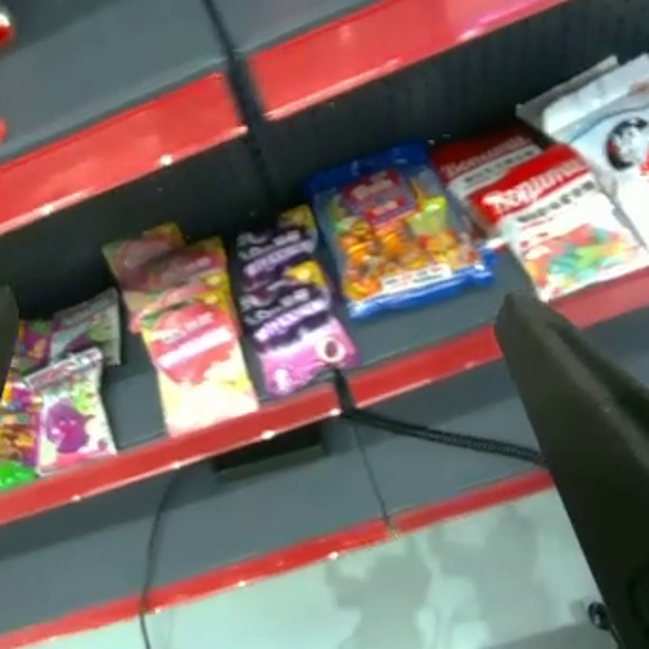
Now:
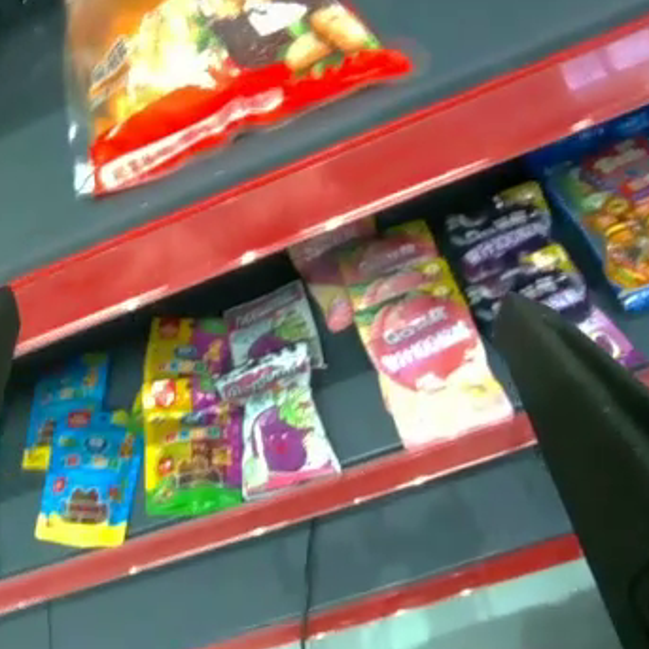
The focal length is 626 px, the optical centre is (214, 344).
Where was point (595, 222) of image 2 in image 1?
[342, 242]
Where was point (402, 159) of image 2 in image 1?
out of view
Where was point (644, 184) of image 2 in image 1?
[384, 210]
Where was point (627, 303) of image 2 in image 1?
[353, 312]
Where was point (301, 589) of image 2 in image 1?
[144, 561]
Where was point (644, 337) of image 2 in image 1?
[367, 343]
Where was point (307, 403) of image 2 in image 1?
[92, 394]
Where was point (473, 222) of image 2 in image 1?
[258, 239]
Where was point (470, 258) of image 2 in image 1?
[248, 271]
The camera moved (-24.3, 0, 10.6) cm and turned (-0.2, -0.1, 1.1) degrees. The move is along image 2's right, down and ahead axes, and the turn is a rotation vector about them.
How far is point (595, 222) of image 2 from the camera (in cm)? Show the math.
Same point in image 1: (342, 242)
Lens distortion: small
Without the rotation = (342, 242) rotated by (0.2, 0.1, -1.1) degrees = (341, 237)
Parallax in x = 341 - 595 = -254 px
Pixels from centre = 341 - 214 = 127 px
Depth = (focal length · move right - pixels from centre · move ahead) / parallax = (626 · (-24.3) - 127 · 10.6) / (-254) = (-15211.8 - 1346.2) / (-254) = -16558 / (-254) = 65.2 cm
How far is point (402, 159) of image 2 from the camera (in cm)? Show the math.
Same point in image 1: out of view, so can't triangulate
Estimated depth ≈ 30.6 cm
